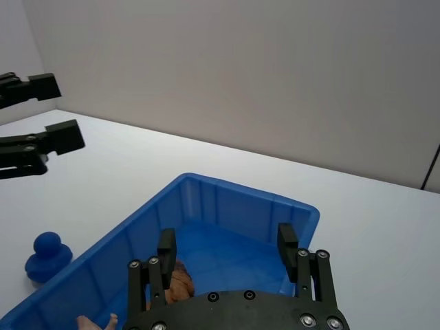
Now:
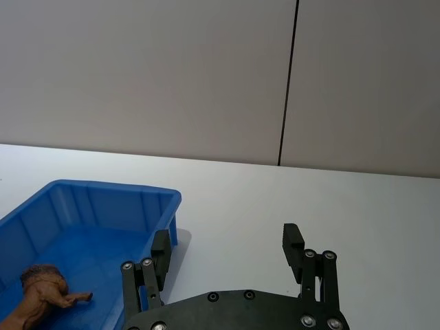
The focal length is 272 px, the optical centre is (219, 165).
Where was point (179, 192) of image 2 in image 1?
[317, 210]
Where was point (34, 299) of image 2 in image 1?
[167, 296]
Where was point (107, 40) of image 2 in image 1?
[244, 32]
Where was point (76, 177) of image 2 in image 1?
[194, 168]
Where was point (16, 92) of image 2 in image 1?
[151, 81]
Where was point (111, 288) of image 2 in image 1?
hidden
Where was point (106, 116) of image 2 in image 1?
[228, 110]
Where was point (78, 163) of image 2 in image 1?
[196, 155]
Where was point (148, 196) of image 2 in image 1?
[280, 208]
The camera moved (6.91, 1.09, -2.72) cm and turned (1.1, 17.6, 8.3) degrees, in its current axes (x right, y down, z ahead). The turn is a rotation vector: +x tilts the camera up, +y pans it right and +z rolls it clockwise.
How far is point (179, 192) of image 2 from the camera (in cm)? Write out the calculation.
Same point in image 1: (317, 210)
Lens distortion: small
Corrected for the turn = (317, 210) rotated by (-1.1, -17.6, -8.3) degrees = (235, 205)
Parallax in x = 235 - 179 = 56 px
Pixels from centre = 235 - 219 = 16 px
Depth = (focal length × move right - pixels from centre × move ahead) / parallax = (272 × 6.91 - 16 × (-2.72)) / 56 = (1879.52 - (-43.52)) / 56 = 1923.04 / 56 = 34.3 cm
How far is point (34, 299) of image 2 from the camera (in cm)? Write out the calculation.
Same point in image 1: (167, 296)
Lens distortion: small
Corrected for the turn = (167, 296) rotated by (-1.1, -17.6, -8.3) degrees = (95, 330)
Parallax in x = 95 - 34 = 61 px
Pixels from centre = 95 - 219 = -124 px
Depth = (focal length × move right - pixels from centre × move ahead) / parallax = (272 × 6.91 - (-124) × (-2.72)) / 61 = (1879.52 - 337.28) / 61 = 1542.24 / 61 = 25.3 cm
